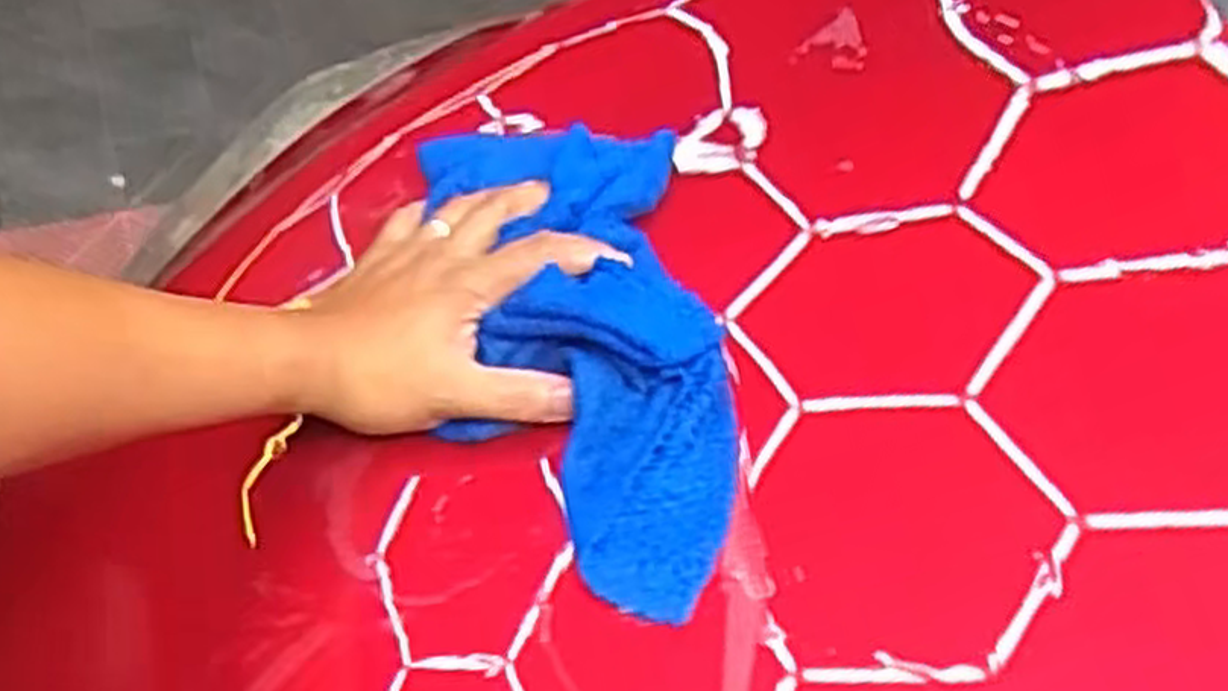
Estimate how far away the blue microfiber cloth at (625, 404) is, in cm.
56.6
